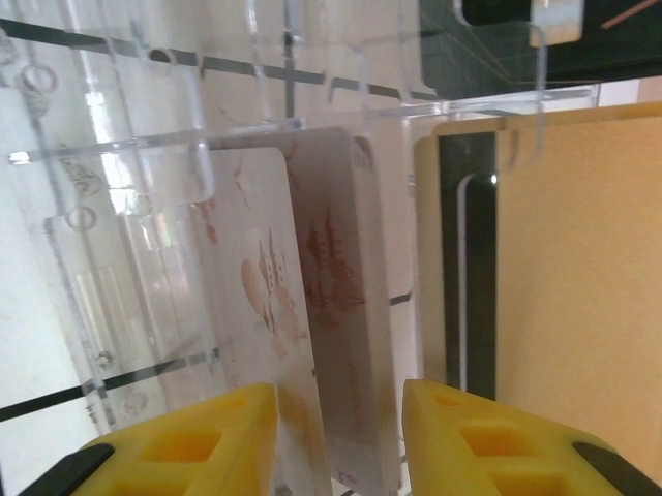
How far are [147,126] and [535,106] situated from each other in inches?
4.09

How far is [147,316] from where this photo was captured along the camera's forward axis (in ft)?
0.43

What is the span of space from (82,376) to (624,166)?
0.486 feet

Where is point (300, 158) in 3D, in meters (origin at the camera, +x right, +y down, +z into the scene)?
(-0.006, -0.018, 0.080)

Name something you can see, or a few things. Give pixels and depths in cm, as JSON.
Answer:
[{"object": "card holder", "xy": [129, 212], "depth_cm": 12.1}]

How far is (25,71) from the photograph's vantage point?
0.332 ft

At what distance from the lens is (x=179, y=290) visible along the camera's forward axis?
0.14 m

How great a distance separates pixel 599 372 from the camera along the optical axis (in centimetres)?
9.3

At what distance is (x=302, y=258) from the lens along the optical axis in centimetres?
8.7

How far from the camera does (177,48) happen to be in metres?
0.12

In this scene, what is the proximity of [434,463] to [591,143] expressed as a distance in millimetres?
68

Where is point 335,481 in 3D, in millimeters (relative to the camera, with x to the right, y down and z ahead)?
(1, 58, 103)

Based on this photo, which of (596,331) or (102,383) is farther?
(102,383)

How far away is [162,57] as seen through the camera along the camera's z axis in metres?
0.12

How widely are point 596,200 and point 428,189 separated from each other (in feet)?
0.11

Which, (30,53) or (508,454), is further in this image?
(30,53)

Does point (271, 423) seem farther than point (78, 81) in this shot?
No

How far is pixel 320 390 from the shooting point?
96 mm
